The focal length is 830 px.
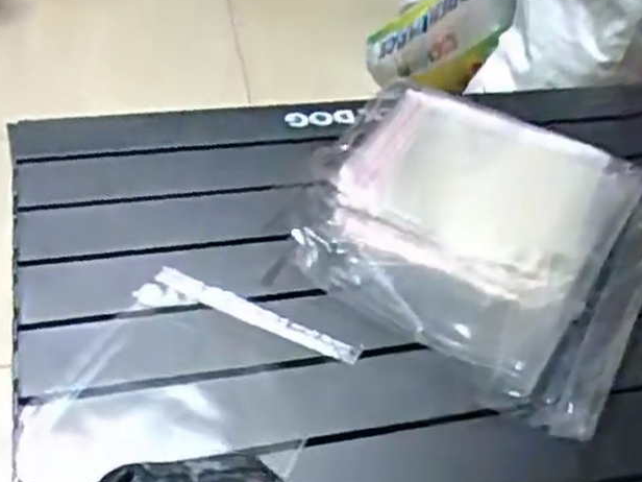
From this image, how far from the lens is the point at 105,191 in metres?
0.617

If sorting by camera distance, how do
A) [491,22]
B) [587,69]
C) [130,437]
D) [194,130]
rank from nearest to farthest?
[130,437], [194,130], [587,69], [491,22]

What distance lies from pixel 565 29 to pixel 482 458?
60.7 centimetres

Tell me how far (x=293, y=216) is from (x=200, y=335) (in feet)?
0.368

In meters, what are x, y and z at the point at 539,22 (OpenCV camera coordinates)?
(0.256, -0.256, 0.985)

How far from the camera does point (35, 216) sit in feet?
1.925

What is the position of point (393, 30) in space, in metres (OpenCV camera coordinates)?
(0.137, -0.396, 1.579)

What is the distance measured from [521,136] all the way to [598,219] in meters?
0.115

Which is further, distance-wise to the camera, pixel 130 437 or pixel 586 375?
pixel 586 375

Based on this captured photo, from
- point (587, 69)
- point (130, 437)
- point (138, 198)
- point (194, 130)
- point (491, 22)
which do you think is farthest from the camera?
point (491, 22)

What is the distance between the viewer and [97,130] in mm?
670

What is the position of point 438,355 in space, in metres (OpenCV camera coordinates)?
(0.074, 0.072, 0.522)

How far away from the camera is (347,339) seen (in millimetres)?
523

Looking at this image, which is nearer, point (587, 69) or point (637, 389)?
point (637, 389)

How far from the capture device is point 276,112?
0.716 m

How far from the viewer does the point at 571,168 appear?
685 millimetres

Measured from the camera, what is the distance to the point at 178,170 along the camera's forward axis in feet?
2.134

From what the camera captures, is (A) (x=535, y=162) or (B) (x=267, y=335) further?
(A) (x=535, y=162)

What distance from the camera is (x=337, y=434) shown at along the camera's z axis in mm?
473

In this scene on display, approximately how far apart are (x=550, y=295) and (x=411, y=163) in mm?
152

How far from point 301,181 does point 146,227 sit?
0.128 meters

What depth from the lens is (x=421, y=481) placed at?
0.458m

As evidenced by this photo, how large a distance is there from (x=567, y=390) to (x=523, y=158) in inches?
9.61
